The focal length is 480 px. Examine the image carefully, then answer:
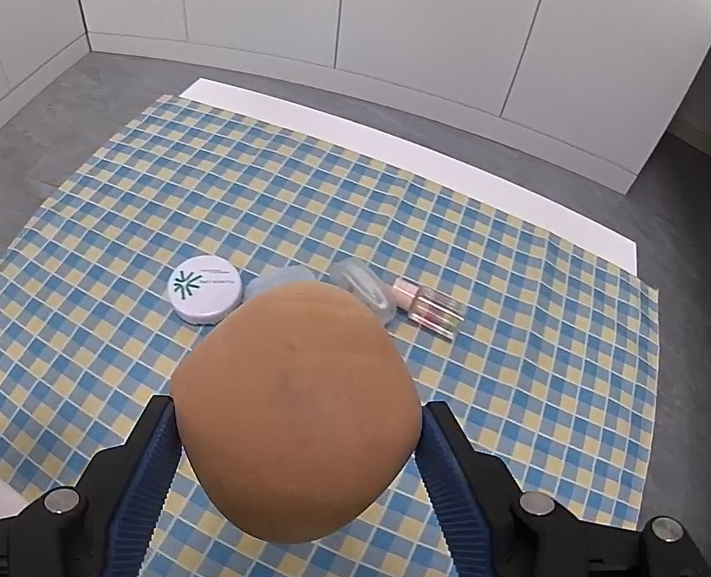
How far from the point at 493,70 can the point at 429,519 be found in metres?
1.23

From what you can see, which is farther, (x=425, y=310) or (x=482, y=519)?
(x=425, y=310)

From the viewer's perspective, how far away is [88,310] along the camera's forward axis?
333mm

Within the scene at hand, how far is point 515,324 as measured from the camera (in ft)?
1.28

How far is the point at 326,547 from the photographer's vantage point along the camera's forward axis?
0.897 ft

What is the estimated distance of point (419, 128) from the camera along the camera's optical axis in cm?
136.2

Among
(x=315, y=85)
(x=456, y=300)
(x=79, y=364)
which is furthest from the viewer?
(x=315, y=85)

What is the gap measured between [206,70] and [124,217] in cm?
125.3

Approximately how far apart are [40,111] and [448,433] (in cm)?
163.2

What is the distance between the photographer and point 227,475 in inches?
3.88

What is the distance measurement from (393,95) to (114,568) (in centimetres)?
146.2

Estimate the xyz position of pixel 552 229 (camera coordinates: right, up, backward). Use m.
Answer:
(0.203, 0.060, -0.458)

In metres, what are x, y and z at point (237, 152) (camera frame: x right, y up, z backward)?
(-0.115, 0.136, -0.452)

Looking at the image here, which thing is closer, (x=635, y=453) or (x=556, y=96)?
(x=635, y=453)

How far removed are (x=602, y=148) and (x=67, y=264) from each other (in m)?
1.40

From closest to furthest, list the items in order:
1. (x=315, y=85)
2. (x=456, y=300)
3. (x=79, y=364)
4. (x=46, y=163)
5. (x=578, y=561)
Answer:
(x=578, y=561) → (x=79, y=364) → (x=456, y=300) → (x=46, y=163) → (x=315, y=85)

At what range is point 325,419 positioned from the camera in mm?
98

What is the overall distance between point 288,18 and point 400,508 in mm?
1355

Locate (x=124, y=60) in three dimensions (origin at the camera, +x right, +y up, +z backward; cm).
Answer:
(-80.1, 83.2, -142.3)

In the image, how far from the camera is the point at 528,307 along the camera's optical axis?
40.1 cm

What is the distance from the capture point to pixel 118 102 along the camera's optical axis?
4.182 feet

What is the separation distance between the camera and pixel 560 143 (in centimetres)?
129.9
